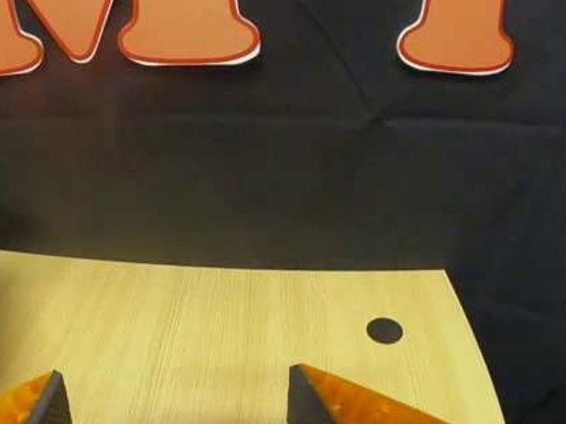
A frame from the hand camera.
Q1. Please tell me the depth of the desk at (172, 345) as seen from the camera. In centimetres, please. Reply in plain English.
A1. The depth of the desk at (172, 345) is 64 centimetres.

Q2. Say the depth of the point at (132, 336). In centimetres, please. Reply in plain English.
A2. Along the camera's viewing axis, the point at (132, 336) is 64 centimetres out.

Q3. Distance of the point at (254, 10) from camera < 80 centimetres? Answer yes or no.
A3. yes

Q4. Estimate how far from the lens the point at (295, 32) is. In centimetres, please. Reply in plain English.
A4. The photo places the point at (295, 32) at a depth of 49 centimetres.

Q5. How do the point at (349, 10) and the point at (168, 370) compare, which is closer to the camera? Reply in plain English.
A5. The nearer to the camera, of the point at (349, 10) and the point at (168, 370), is the point at (349, 10).

Q6. Tell me how far it is between the desk at (172, 345) and the point at (368, 375). In centimetres, please. Reply in plain English.
A6. The real-world distance between the desk at (172, 345) and the point at (368, 375) is approximately 31 centimetres.

